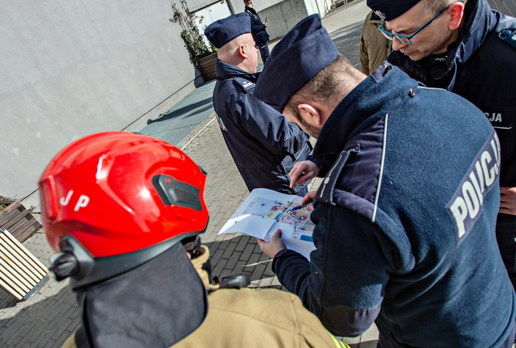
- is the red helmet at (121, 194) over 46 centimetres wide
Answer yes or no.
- No.
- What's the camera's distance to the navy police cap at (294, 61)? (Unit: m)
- Estimated at 0.778 metres.
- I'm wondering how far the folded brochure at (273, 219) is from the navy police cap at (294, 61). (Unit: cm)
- Just about 53.3 centimetres.
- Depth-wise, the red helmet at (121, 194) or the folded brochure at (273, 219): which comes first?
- Going with the red helmet.
